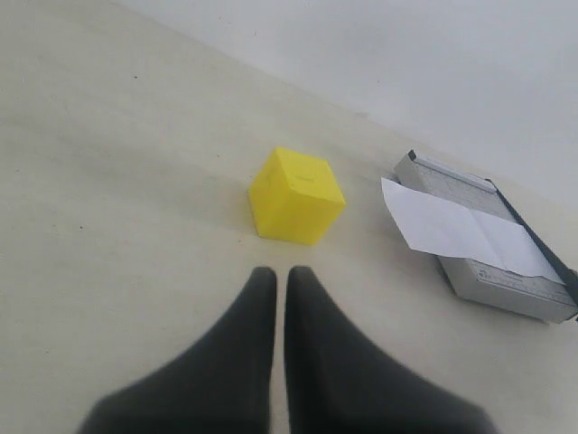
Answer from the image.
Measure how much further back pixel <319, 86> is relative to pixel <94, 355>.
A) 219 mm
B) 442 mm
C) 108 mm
B)
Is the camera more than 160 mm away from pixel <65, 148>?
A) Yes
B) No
A)
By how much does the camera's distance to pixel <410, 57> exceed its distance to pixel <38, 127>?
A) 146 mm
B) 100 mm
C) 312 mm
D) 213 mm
C)
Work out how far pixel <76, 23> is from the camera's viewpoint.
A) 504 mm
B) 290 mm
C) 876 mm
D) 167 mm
A)
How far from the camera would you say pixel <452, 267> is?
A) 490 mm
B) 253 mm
A)
